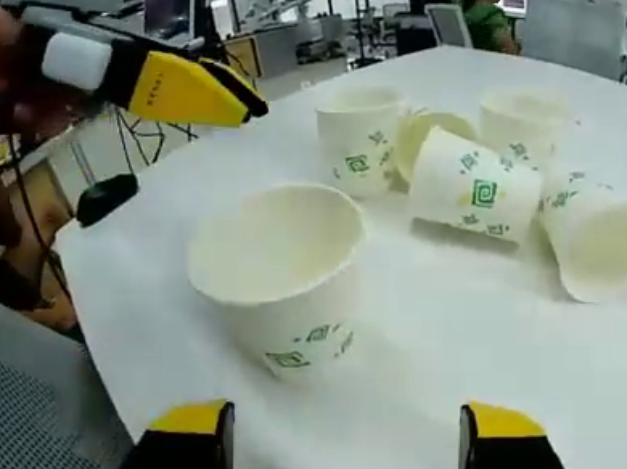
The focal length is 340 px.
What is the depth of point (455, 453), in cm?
12.6
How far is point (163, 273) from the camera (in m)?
0.25
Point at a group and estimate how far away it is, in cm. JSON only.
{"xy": [360, 140], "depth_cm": 25.3}
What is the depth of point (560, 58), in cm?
104.1
